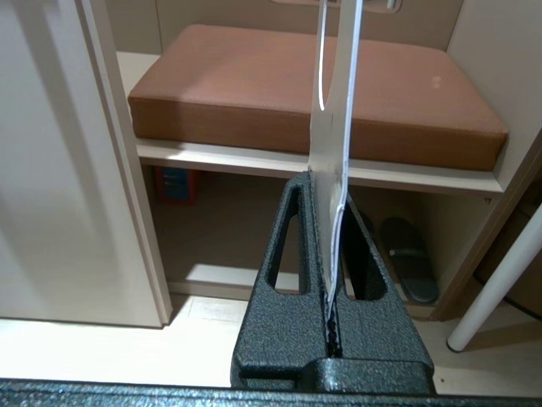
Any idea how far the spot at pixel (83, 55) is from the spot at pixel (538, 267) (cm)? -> 104cm.
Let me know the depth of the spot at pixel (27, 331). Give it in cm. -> 85cm.
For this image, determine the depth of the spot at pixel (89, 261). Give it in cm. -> 73cm.
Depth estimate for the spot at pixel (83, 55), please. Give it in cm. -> 47cm.
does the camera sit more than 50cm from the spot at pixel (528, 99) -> Yes.
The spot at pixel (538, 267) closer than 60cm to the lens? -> No.
